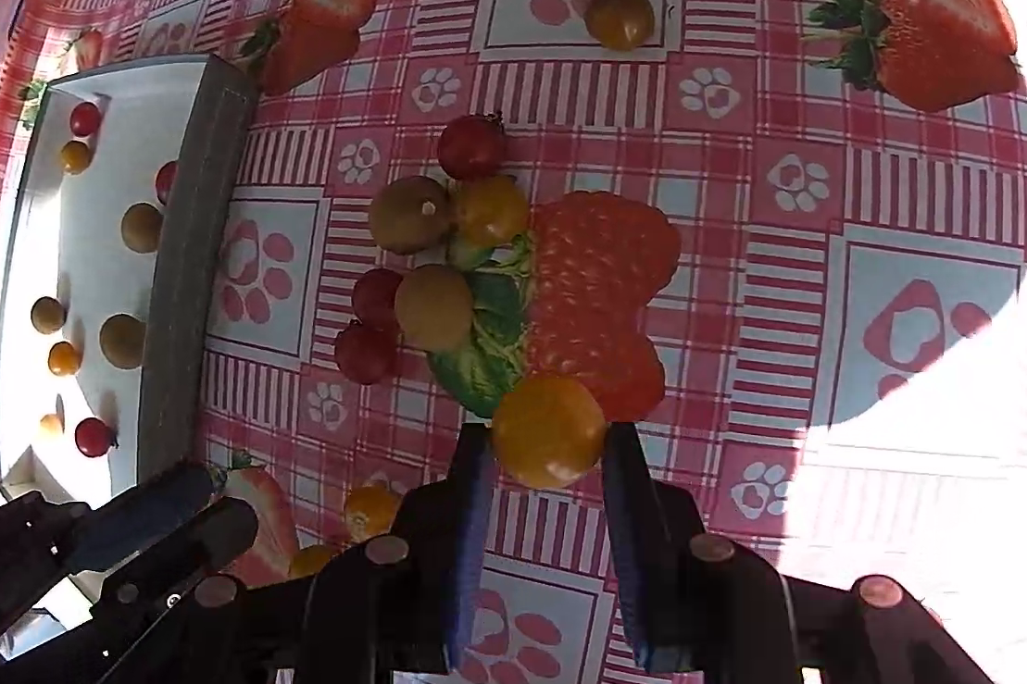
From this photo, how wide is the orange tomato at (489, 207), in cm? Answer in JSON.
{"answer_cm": 2.2}

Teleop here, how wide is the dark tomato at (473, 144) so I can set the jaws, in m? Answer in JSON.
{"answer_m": 0.022}

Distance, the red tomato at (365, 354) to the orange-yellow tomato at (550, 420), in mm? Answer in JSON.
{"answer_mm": 93}

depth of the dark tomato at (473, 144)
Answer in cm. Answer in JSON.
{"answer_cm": 17.1}

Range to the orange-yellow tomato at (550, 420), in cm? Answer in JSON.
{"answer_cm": 11.0}

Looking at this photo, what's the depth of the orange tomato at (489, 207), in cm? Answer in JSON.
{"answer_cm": 16.8}

